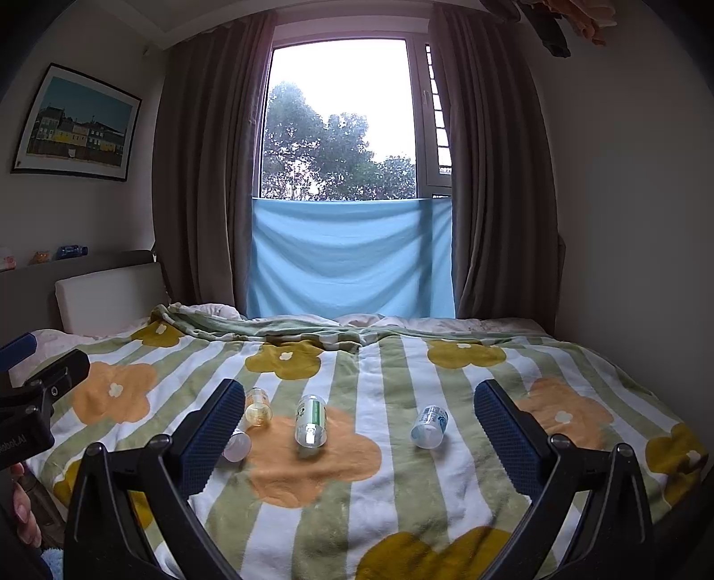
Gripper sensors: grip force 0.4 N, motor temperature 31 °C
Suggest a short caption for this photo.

Robot gripper over a flowery bed

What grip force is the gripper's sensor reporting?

The reported grip force is 0.4 N.

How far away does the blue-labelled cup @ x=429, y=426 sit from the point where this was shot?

45.8 cm

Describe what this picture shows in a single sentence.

Two dark gripper jaws reach over a bed with a striped, flowered cover and a few small containers on it, in front of a curtained window.

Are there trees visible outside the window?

Yes, there are trees outside the window.

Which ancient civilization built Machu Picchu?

Machu Picchu was built by the Inca civilization.

